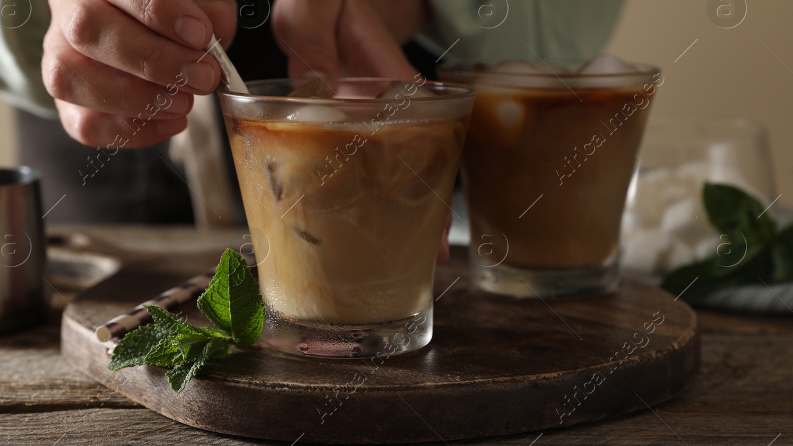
Prompt: the glass of iced coffee near 347,205 how wide
A) 171 mm
B) 95 mm
Response: B

Prompt: Compare the real-world size of the mint sprig near 195,340 and the glass rim near 366,100. Which is larger?
A) the glass rim
B) the mint sprig
Response: A

Prompt: What's the real length of the glass base near 346,335, longest dimension?
A) 31 mm
B) 59 mm
Response: B

Prompt: Please report the distance between the lens and the glass rim near 366,100.
A) 842 mm
B) 424 mm
Response: B

Prompt: How far is the glass of iced coffee near 347,205 from where the picture was taken?
A) 1651 mm
B) 851 mm
C) 439 mm
Response: C

